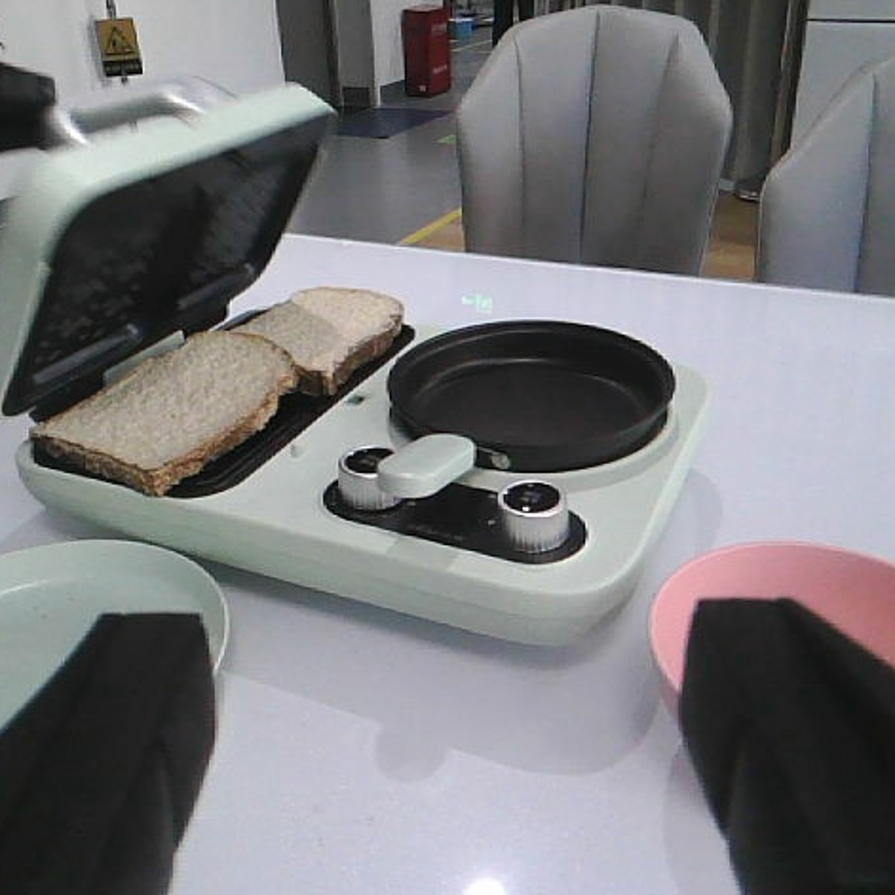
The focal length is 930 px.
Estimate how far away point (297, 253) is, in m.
1.019
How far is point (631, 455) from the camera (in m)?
0.486
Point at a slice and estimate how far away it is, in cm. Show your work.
Location: (151, 430)
Edges: (84, 468), (282, 352)
Apparent span = √((282 - 84)² + (468 - 352)²) = 229 px
Physical span ≈ 13.4 cm
Distance = focal length · physical span / apparent span = 930 · 13.4 / 229 = 54.4 cm
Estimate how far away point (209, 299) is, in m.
0.614
